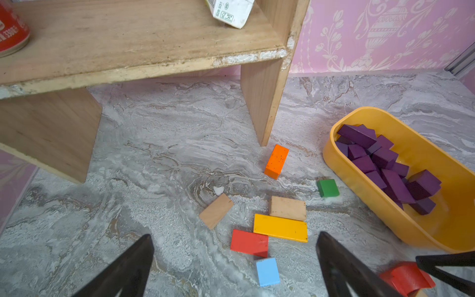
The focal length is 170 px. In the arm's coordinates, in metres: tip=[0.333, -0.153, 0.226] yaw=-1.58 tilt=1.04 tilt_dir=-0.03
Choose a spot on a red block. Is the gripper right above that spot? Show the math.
Red block: pixel (248, 242)
Where the gripper would land: (230, 253)
Error right in the picture ≈ 0.028 m
Error up in the picture ≈ 0.012 m
Picture right, in the arm's axes = (cos(yaw), sin(yaw)) = (cos(-1.58), sin(-1.58)) = (-0.009, -1.000)
Picture up, in the arm's axes = (-sin(yaw), cos(yaw)) = (1.000, -0.009)
Move = error right × picture right + error up × picture up = 0.028 × (-0.009, -1.000) + 0.012 × (1.000, -0.009) = (0.012, -0.028) m
Goal = tip + move = (0.333, -0.153) + (0.012, -0.028) = (0.345, -0.181) m
Length of the move = √(0.012² + (-0.028)²) = 0.030 m
Lined up (within 0.02 m)? 0.030 ≥ 0.02, so no
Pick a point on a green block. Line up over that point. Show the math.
Green block: pixel (327, 185)
Where the gripper would land: (230, 253)
Error right in the picture ≈ 0.184 m
Error up in the picture ≈ 0.104 m
Picture right, in the arm's axes = (cos(yaw), sin(yaw)) = (cos(-1.58), sin(-1.58)) = (-0.009, -1.000)
Picture up, in the arm's axes = (-sin(yaw), cos(yaw)) = (1.000, -0.009)
Move = error right × picture right + error up × picture up = 0.184 × (-0.009, -1.000) + 0.104 × (1.000, -0.009) = (0.102, -0.185) m
Goal = tip + move = (0.333, -0.153) + (0.102, -0.185) = (0.435, -0.338) m
Length of the move = √(0.102² + (-0.185)²) = 0.211 m
Already lined up (within 0.02 m)? 0.211 ≥ 0.02, so no
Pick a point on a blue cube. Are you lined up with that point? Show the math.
Blue cube: pixel (268, 272)
Where the gripper would land: (230, 253)
Error right in the picture ≈ 0.053 m
Error up in the picture ≈ -0.025 m
Picture right, in the arm's axes = (cos(yaw), sin(yaw)) = (cos(-1.58), sin(-1.58)) = (-0.009, -1.000)
Picture up, in the arm's axes = (-sin(yaw), cos(yaw)) = (1.000, -0.009)
Move = error right × picture right + error up × picture up = 0.053 × (-0.009, -1.000) + (-0.025) × (1.000, -0.009) = (-0.025, -0.053) m
Goal = tip + move = (0.333, -0.153) + (-0.025, -0.053) = (0.308, -0.206) m
Length of the move = √((-0.025)² + (-0.053)²) = 0.059 m
Lined up (within 0.02 m)? 0.059 ≥ 0.02, so no
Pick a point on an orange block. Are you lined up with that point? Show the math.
Orange block: pixel (277, 158)
Where the gripper would land: (230, 253)
Error right in the picture ≈ 0.092 m
Error up in the picture ≈ 0.151 m
Picture right, in the arm's axes = (cos(yaw), sin(yaw)) = (cos(-1.58), sin(-1.58)) = (-0.009, -1.000)
Picture up, in the arm's axes = (-sin(yaw), cos(yaw)) = (1.000, -0.009)
Move = error right × picture right + error up × picture up = 0.092 × (-0.009, -1.000) + 0.151 × (1.000, -0.009) = (0.150, -0.093) m
Goal = tip + move = (0.333, -0.153) + (0.150, -0.093) = (0.483, -0.246) m
Length of the move = √(0.150² + (-0.093)²) = 0.176 m
Lined up (within 0.02 m)? 0.176 ≥ 0.02, so no
